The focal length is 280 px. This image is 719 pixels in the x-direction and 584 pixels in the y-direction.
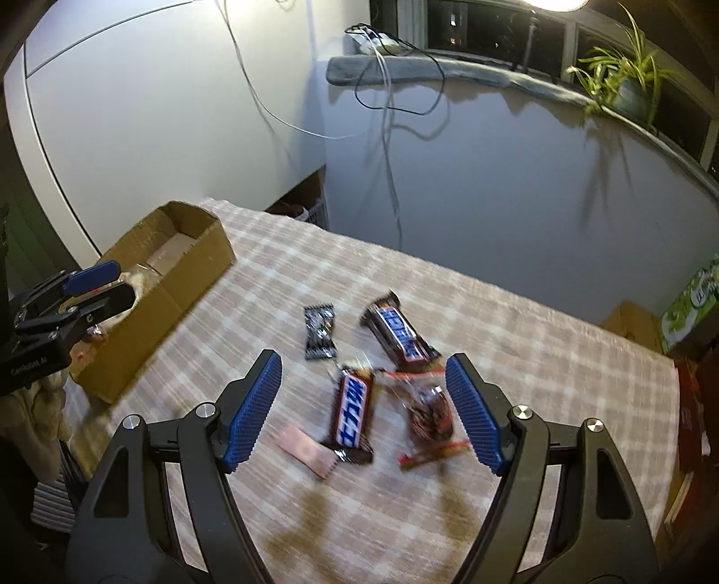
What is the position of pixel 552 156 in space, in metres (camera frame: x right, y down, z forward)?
(0.398, -0.266, 0.429)

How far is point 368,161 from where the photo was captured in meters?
0.688

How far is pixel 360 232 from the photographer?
89.4 cm

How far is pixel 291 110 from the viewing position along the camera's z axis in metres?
0.553

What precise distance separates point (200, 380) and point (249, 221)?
24.0cm

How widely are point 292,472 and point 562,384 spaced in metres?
0.246

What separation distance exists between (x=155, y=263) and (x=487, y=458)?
0.435 meters

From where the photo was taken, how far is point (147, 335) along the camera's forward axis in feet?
0.738

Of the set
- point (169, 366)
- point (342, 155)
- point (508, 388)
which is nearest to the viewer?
point (508, 388)

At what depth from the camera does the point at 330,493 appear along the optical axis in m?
0.159

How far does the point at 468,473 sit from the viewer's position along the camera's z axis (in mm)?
162

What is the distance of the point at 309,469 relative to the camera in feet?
0.567

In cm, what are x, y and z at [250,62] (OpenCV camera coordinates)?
(-22.0, -44.2, 38.6)

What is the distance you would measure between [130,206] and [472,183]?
2.278 feet

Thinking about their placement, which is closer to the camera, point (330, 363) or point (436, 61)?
point (330, 363)

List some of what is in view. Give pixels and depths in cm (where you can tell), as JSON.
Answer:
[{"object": "small black packet", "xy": [319, 333], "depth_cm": 24.3}, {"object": "window ledge", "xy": [391, 72]}, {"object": "clear red-trimmed packet", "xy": [429, 416]}, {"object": "pink wafer packet", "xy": [308, 452], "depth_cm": 17.7}, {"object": "checked tablecloth", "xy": [517, 342], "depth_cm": 23.0}]

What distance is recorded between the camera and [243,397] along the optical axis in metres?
0.077

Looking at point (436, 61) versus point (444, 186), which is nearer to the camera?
point (436, 61)
